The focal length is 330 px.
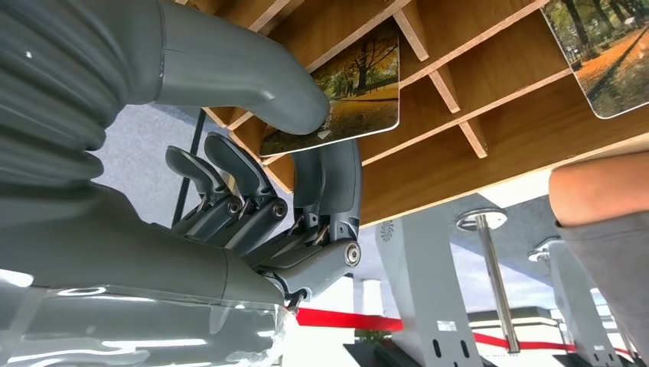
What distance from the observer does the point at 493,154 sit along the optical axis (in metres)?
0.149

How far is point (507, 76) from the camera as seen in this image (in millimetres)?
127

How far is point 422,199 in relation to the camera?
165 mm

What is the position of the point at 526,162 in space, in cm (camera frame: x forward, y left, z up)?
(13.9, -8.6, 1.1)

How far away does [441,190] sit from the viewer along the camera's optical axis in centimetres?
15.9

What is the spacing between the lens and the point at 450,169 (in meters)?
0.160

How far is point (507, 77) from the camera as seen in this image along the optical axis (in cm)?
12.7

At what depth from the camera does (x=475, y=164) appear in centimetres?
15.3

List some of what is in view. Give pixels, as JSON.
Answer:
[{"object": "autumn-tree card", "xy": [344, 100]}]

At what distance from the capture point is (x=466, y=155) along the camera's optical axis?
15.7cm

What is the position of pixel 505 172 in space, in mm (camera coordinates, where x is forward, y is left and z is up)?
(143, -79, 7)

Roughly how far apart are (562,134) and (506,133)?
2.1cm
